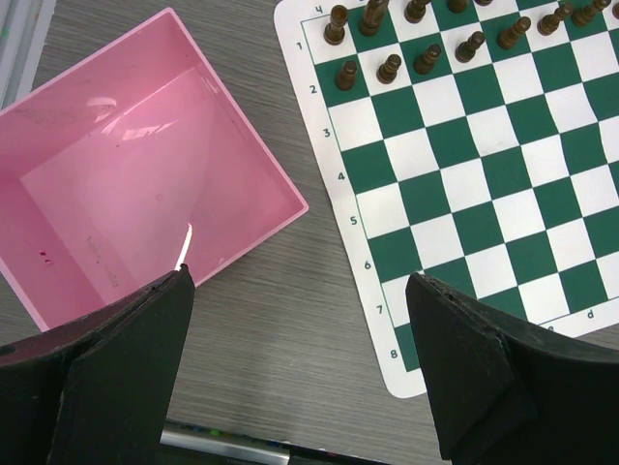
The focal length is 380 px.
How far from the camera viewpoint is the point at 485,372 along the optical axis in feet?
0.295

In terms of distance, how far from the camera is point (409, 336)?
0.997 feet

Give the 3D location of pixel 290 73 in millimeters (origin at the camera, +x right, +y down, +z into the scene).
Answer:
(-16, -129, 303)

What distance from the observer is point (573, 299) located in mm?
316

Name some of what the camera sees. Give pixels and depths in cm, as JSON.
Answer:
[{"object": "pink box", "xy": [127, 194], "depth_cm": 28.9}, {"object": "chessboard", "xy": [484, 203], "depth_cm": 31.2}]

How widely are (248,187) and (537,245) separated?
0.243 meters

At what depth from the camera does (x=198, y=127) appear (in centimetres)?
29.4

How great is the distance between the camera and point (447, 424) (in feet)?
0.366

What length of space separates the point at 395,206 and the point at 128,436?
25.3 cm

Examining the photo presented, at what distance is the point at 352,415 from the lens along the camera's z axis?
0.299m

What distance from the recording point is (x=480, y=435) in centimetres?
9.2

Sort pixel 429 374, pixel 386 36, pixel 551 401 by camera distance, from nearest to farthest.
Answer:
pixel 551 401 < pixel 429 374 < pixel 386 36

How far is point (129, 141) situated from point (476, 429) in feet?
0.958

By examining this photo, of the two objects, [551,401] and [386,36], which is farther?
[386,36]

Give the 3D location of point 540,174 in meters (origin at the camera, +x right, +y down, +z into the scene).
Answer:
(0.193, -0.050, 0.316)

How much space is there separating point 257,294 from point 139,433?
0.652 feet

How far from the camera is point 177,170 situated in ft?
0.959

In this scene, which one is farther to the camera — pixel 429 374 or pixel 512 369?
pixel 429 374
